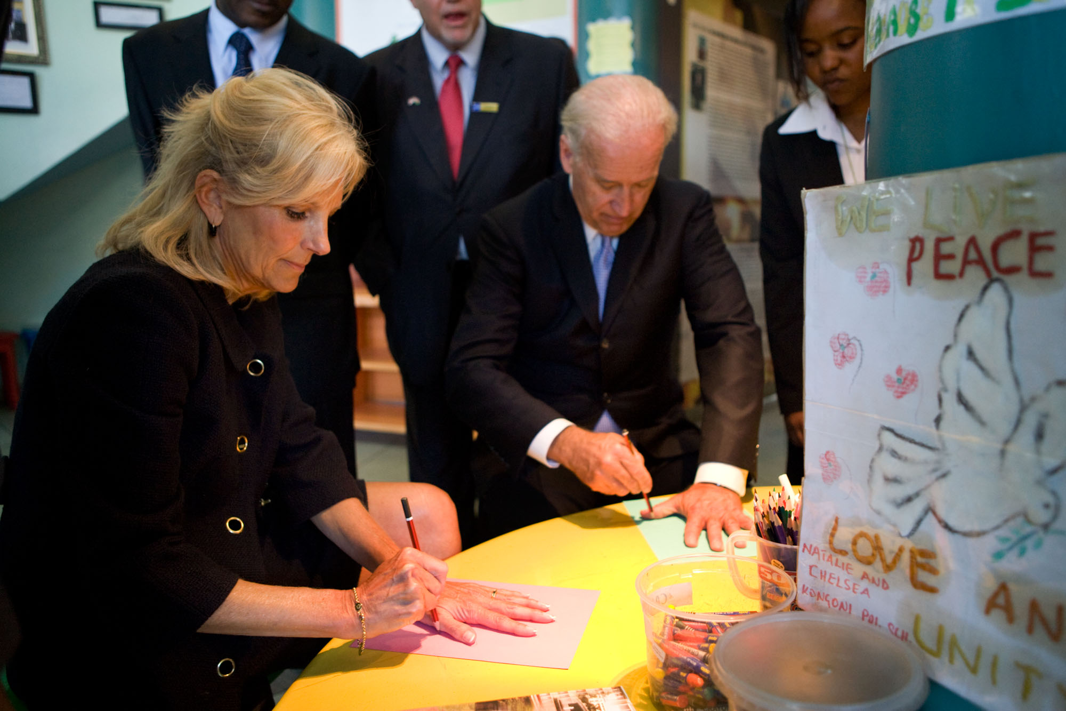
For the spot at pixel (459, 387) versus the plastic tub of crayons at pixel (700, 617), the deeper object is the spot at pixel (459, 387).
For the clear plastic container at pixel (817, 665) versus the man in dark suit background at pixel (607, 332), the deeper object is the man in dark suit background.
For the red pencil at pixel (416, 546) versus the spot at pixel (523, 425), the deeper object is the spot at pixel (523, 425).
